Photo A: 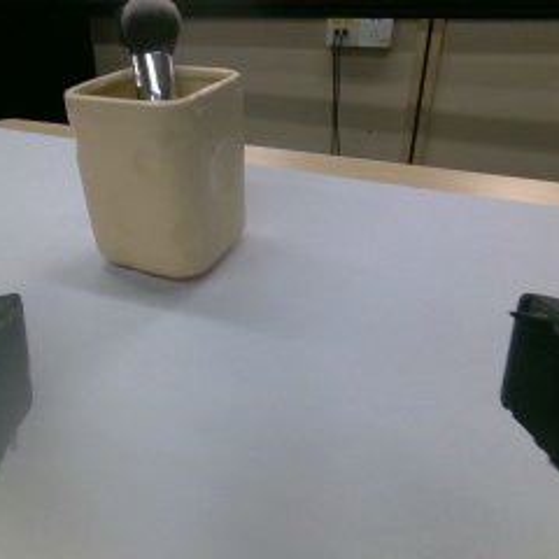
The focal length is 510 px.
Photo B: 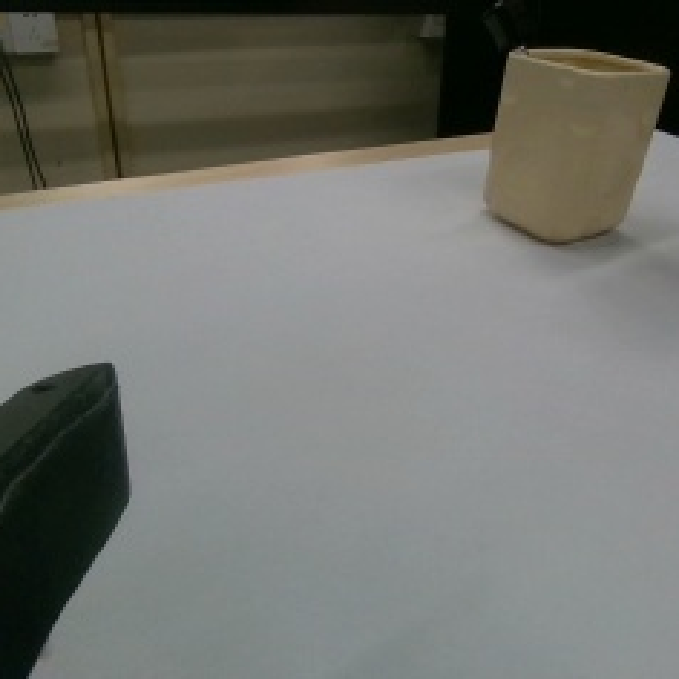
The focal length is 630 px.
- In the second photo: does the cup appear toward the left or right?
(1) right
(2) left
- (1)
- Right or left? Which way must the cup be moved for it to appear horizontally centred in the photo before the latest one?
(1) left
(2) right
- (2)
